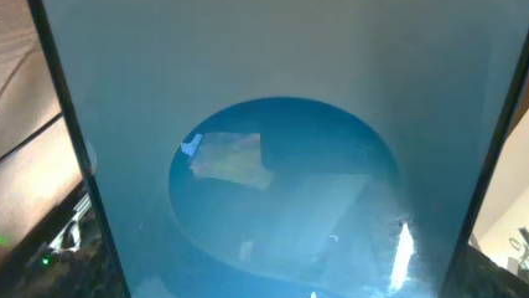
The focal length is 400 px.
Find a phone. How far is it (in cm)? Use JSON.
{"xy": [288, 44], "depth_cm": 6.5}
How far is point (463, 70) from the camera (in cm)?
6.7
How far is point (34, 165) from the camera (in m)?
0.47
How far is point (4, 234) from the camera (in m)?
0.47
